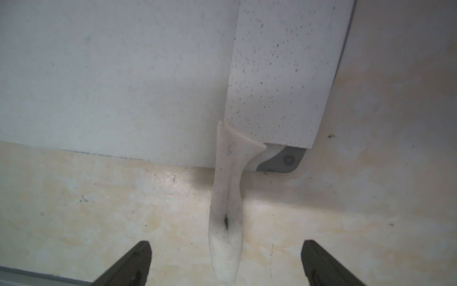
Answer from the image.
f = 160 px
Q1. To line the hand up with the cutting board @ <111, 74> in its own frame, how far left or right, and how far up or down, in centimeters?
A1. left: 7.9 cm; up: 8.1 cm

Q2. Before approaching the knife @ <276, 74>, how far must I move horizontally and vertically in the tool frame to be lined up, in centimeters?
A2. right: 2.9 cm; up: 8.2 cm

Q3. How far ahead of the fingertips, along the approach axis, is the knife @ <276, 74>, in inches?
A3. roughly 1.6 in

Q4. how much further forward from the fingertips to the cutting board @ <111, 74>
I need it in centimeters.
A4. roughly 5.4 cm

